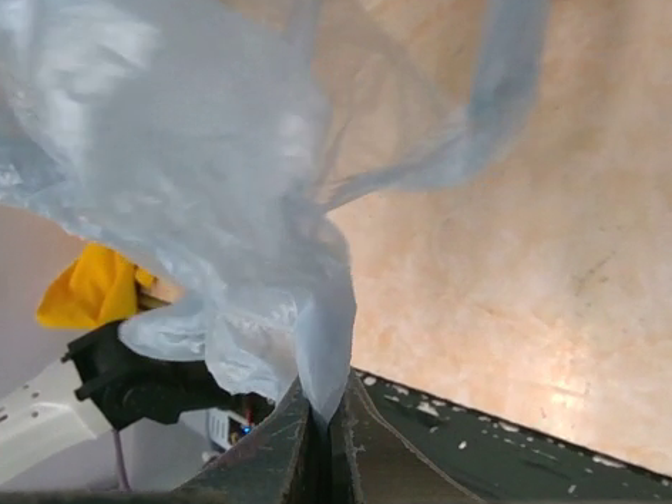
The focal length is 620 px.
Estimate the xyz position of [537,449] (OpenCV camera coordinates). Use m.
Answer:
(0.118, 0.116, 0.352)

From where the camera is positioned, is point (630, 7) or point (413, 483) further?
point (630, 7)

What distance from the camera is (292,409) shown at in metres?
0.108

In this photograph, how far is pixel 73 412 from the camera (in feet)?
1.604

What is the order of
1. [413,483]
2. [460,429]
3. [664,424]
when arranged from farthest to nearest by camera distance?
[460,429]
[664,424]
[413,483]

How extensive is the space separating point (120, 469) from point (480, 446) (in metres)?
0.607

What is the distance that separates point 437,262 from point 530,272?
0.237 ft

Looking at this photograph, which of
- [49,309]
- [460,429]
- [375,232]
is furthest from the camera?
[49,309]

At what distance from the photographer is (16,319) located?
77.2cm

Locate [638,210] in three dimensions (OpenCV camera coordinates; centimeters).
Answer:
(15.5, -2.1, 31.4)

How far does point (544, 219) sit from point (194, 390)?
0.341 metres

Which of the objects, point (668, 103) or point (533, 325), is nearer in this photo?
point (668, 103)

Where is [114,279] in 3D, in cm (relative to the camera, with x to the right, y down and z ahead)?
(-27.7, 3.6, 77.3)

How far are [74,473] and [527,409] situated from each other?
66.8 cm

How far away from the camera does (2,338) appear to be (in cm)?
76.1

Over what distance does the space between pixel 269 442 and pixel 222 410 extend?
0.564m

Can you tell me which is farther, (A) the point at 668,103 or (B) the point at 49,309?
(B) the point at 49,309

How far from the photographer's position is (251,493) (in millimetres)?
72

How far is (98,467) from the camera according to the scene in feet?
2.691

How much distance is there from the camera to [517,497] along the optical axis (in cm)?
36.0

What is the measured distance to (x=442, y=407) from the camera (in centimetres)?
40.9

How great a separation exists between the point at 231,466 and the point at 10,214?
0.781 m

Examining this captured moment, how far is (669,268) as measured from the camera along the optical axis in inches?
11.85
